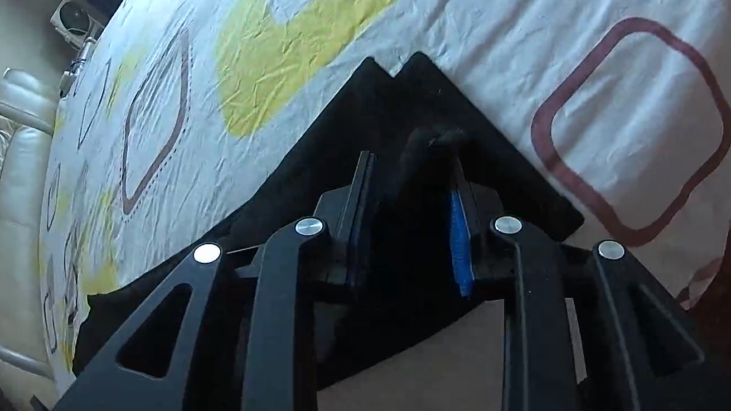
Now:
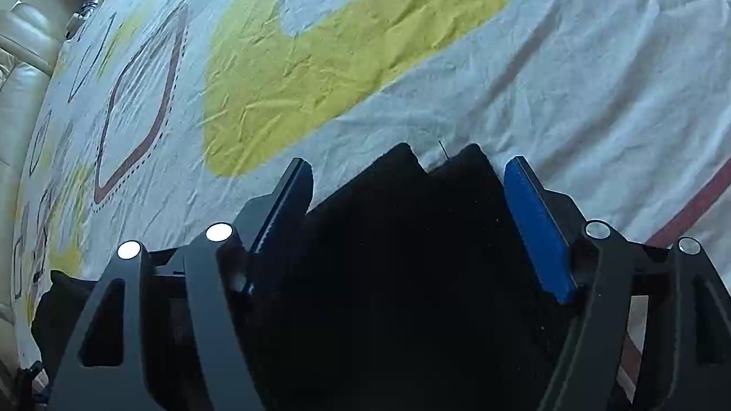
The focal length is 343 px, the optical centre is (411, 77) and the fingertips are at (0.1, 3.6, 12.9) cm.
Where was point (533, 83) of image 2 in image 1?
[457, 8]
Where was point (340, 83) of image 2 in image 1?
[326, 44]
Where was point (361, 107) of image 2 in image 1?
[343, 54]
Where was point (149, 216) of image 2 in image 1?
[181, 197]
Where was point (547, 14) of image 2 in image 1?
out of view
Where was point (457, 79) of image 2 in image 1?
[406, 19]
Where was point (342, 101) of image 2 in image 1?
[328, 54]
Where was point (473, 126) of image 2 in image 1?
[420, 45]
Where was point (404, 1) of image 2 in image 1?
out of view
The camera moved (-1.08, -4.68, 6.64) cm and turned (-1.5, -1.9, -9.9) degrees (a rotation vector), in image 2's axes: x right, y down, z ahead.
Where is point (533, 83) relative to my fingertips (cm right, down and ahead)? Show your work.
Same point in image 1: (457, 8)
Lens distortion: small
Without the rotation = (457, 8) rotated by (1.5, 1.9, 9.9) degrees = (481, 8)
Disparity in y = 8 - 83 = -75 px
Pixels from centre = 8 - 77 = -69 px
Depth = (focal length * move down - pixels from centre * move ahead) / disparity = (343 * (-4.68) - (-69) * 6.64) / (-75) = (-1605.24 - (-458.16)) / (-75) = -1147.08 / (-75) = 15.3 cm
Right of the camera: about 5.7 cm
Down from the camera: about 0.3 cm
From the fingertips = (right, down, depth) - fingertips = (5.7, 0.3, 15.3) - (0.1, 3.6, 12.9) = (5.6, -3.3, 2.4) cm
If I closed now, would that point be between the fingertips? no
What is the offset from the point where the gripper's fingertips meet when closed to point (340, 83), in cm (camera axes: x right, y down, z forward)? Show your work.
Same point in image 1: (326, 44)
Lens distortion: small
Without the rotation = (326, 44) rotated by (1.5, 1.9, 9.9) degrees = (345, 22)
Disparity in y = 22 - 83 = -61 px
Pixels from centre = 22 - 77 = -55 px
Depth = (focal length * move down - pixels from centre * move ahead) / disparity = (343 * (-4.68) - (-55) * 6.64) / (-61) = (-1605.24 - (-365.2)) / (-61) = -1240.04 / (-61) = 20.3 cm
Right of the camera = (x - centre x) * depth / focal length = (340 - 411) * 20.3 / 343 = -4.2 cm
Down from the camera = (y - centre y) * depth / focal length = (83 - 77) * 20.3 / 343 = 0.4 cm
From the fingertips = (right, down, depth) - fingertips = (-4.2, 0.4, 20.3) - (0.1, 3.6, 12.9) = (-4.3, -3.2, 7.4) cm
If I closed now, would that point be between the fingertips? no
